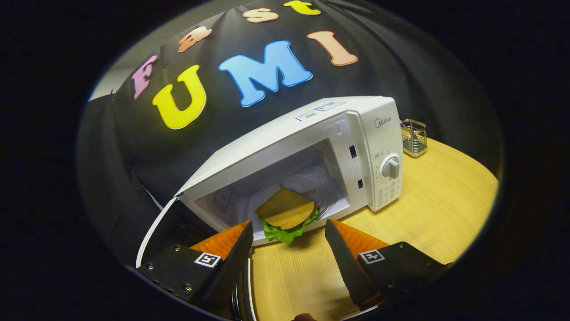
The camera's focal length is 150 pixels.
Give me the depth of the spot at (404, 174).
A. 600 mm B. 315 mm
B. 315 mm
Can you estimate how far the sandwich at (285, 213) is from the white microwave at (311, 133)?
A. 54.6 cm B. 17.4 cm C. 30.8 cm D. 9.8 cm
B. 17.4 cm
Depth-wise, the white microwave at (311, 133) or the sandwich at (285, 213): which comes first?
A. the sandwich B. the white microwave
B. the white microwave
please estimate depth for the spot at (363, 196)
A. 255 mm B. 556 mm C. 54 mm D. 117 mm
A. 255 mm
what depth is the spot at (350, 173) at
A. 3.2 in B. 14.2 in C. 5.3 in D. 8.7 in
D. 8.7 in
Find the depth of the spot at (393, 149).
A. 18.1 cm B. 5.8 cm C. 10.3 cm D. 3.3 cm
A. 18.1 cm
